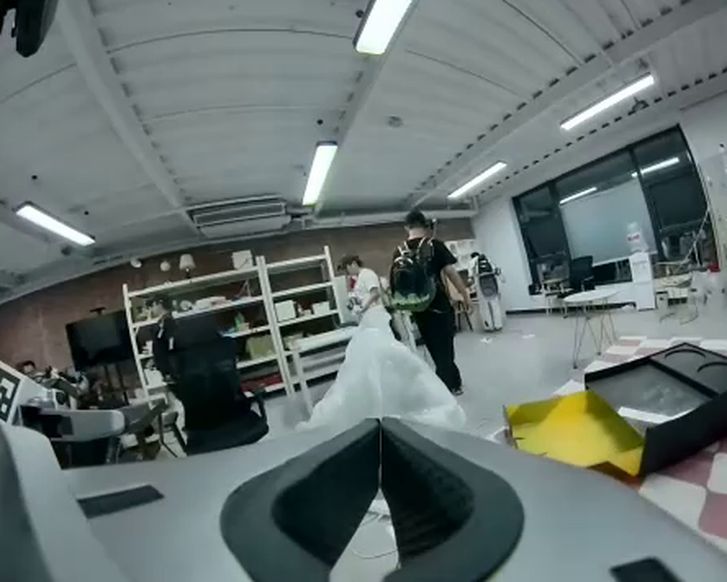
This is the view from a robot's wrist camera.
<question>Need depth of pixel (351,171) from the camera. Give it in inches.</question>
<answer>Close to 133.8 in.</answer>
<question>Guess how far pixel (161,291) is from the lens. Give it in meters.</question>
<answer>Depth: 2.915 m.</answer>
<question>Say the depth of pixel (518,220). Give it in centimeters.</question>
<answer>Depth: 455.0 cm.</answer>
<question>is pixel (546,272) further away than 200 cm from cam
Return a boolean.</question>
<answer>True</answer>
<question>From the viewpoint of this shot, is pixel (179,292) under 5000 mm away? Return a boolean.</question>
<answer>True</answer>
